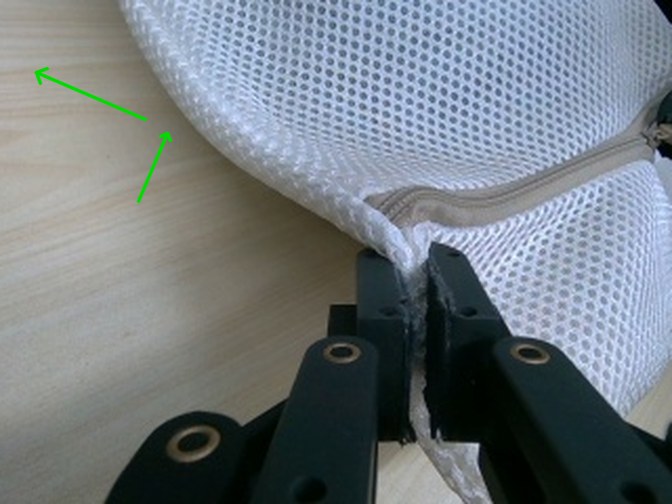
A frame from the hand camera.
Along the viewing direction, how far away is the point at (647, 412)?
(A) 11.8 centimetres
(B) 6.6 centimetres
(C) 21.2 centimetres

C

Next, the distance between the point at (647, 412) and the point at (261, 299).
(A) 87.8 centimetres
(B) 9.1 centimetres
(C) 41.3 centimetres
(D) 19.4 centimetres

D

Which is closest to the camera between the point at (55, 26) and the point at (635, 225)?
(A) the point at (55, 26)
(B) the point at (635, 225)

B

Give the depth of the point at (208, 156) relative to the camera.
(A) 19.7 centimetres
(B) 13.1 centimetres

A

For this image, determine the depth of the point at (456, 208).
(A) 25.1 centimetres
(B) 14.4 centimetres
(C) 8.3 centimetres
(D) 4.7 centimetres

B

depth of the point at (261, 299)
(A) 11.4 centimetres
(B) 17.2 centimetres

B

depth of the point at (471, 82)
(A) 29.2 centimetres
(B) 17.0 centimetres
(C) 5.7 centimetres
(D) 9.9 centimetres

B

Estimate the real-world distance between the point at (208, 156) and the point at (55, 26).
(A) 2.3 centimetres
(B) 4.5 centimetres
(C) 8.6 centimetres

C

